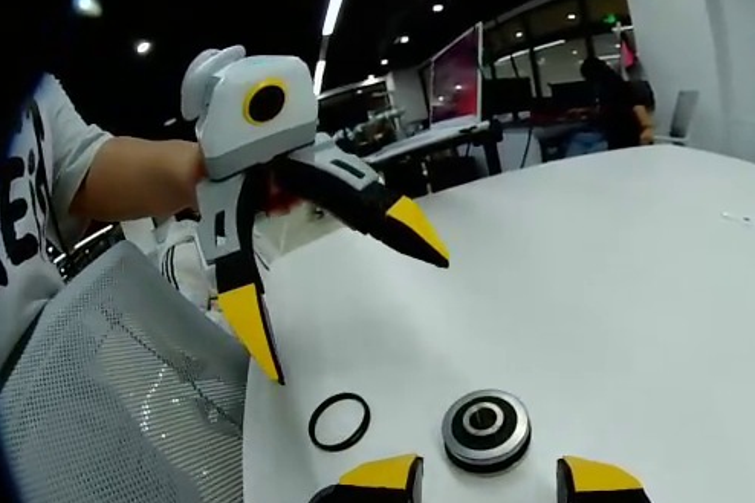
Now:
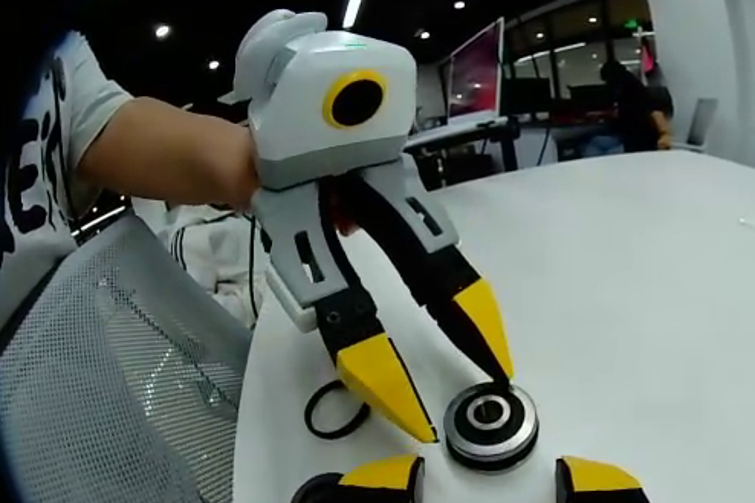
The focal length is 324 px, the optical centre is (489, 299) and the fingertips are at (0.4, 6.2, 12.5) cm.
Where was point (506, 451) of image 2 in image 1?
[501, 455]
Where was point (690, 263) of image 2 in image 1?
[674, 261]
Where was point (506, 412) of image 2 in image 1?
[500, 418]
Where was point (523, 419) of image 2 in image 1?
[516, 424]
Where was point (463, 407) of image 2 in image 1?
[459, 414]
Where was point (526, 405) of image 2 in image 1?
[518, 411]
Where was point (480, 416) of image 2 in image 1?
[475, 423]
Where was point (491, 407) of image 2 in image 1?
[485, 414]
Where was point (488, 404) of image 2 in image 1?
[482, 411]
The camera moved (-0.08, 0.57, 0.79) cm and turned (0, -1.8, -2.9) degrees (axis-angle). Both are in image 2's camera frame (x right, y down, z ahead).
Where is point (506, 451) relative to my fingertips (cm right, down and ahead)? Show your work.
In image 1: (501, 455)
Lens distortion: small
Corrected for the turn = (501, 455) rotated by (0, 1.8, 2.9) degrees = (503, 456)
Disparity in y = 456 − 451 = 5 px, too small to triangulate
Estimated depth ≈ 12.2 cm
Right of the camera ≈ 0.7 cm
Down from the camera ≈ 6.2 cm
Offset = (right, down, depth) − fingertips = (0.7, 6.2, 12.2) − (0.4, 6.2, 12.5) = (0.3, 0.0, -0.3) cm
If I closed now, would that point be between the fingertips? yes
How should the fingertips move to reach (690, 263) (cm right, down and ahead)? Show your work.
In image 1: (674, 261)
Lens distortion: too large to triangulate
Estimated depth ≈ 25.8 cm
Right of the camera ≈ 18.5 cm
Down from the camera ≈ -3.3 cm
Offset = (right, down, depth) − fingertips = (18.5, -3.3, 25.8) − (0.4, 6.2, 12.5) = (18.1, -9.5, 13.3) cm
If I closed now, would that point be between the fingertips? no
